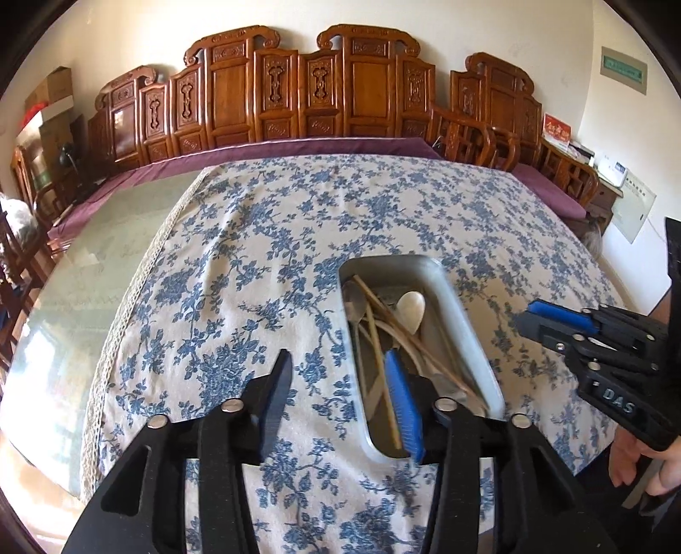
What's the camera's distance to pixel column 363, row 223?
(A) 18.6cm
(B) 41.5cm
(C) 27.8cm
B
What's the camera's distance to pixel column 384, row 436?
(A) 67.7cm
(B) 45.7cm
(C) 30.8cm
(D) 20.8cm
D
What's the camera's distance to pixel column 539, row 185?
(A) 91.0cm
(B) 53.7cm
A
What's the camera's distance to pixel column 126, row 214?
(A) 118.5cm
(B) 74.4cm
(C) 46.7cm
C
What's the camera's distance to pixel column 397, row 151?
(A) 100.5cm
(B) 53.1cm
A
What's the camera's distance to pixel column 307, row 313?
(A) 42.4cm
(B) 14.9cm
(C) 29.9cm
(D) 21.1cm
C
